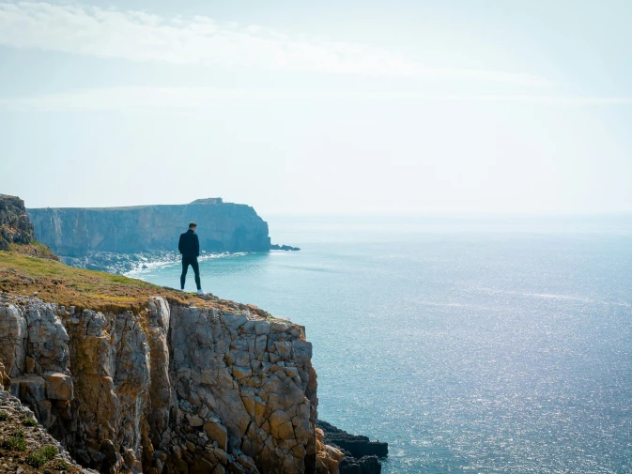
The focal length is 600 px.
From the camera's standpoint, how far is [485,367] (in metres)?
64.2

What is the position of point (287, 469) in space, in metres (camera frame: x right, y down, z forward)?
(-1.11, 9.11, 23.48)

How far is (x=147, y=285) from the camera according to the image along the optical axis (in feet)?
84.5

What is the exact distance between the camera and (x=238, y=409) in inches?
914

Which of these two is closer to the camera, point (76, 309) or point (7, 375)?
point (7, 375)

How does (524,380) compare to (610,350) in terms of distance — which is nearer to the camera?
(524,380)

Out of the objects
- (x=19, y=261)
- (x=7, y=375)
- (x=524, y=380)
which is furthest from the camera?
(x=524, y=380)

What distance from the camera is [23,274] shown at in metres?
21.8

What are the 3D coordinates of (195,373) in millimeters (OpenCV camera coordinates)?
(-4635, 5249, 23069)

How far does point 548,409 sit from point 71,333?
44.7m

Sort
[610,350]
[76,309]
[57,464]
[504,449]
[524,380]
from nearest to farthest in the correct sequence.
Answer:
[57,464] < [76,309] < [504,449] < [524,380] < [610,350]

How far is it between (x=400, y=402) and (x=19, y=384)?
42693mm

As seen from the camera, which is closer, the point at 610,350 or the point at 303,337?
the point at 303,337

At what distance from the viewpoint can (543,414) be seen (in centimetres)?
5035

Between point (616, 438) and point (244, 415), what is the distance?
34198 mm

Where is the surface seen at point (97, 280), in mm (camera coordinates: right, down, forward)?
(-9088, 1796, 24779)

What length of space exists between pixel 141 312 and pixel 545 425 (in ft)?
126

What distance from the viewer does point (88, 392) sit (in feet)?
57.5

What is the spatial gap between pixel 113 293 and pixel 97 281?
9.57ft

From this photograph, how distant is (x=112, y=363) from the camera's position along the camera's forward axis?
18.7m

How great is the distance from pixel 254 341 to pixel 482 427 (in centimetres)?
3042

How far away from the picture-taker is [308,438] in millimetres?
24076

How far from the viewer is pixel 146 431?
2044 centimetres
